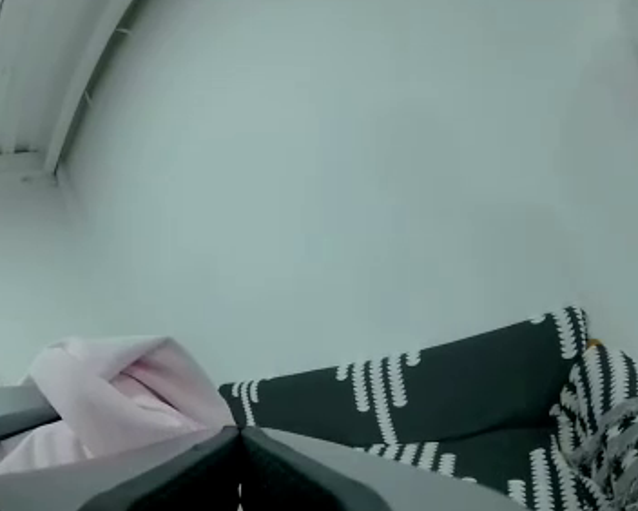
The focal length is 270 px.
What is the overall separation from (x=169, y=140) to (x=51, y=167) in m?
1.403

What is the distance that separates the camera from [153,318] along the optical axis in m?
1.448

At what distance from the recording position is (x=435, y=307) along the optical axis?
2.892 feet

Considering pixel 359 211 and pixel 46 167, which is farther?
pixel 46 167

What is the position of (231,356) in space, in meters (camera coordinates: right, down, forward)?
(-0.417, 0.496, 1.236)

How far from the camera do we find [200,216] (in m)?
1.182

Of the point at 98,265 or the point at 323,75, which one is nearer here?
the point at 323,75

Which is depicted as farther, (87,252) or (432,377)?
(87,252)

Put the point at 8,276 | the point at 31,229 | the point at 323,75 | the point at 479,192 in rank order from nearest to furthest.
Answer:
the point at 479,192, the point at 323,75, the point at 8,276, the point at 31,229

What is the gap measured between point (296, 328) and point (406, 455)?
2.011 ft

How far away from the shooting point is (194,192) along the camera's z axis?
1172 millimetres

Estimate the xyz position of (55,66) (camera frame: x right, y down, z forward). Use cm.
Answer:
(-146.7, -125.3, 101.2)

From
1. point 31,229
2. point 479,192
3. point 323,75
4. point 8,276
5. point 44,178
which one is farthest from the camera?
point 44,178

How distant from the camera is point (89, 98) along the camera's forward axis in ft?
4.531

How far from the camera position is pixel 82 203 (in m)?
1.570

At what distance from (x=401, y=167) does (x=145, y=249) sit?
136.1 centimetres

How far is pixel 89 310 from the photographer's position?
56.30 inches

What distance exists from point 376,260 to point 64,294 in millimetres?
1930

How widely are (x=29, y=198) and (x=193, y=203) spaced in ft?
4.995

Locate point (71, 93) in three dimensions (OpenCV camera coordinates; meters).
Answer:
(-1.442, -1.105, 1.155)

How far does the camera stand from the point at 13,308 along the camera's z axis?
99.4 centimetres

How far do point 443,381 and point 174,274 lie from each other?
4.234ft

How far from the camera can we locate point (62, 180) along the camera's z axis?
1551 millimetres
